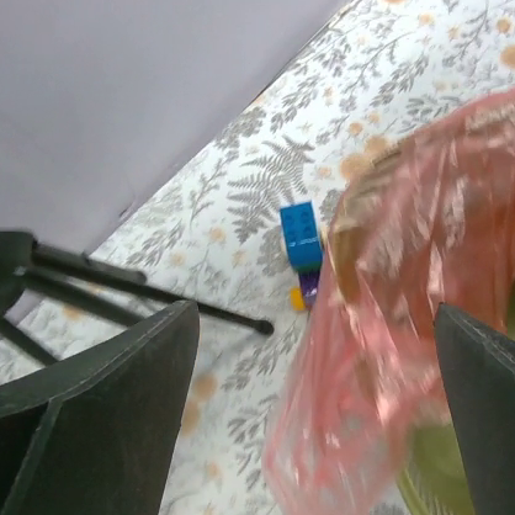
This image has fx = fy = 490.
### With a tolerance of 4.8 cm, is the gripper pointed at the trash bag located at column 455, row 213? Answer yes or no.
No.

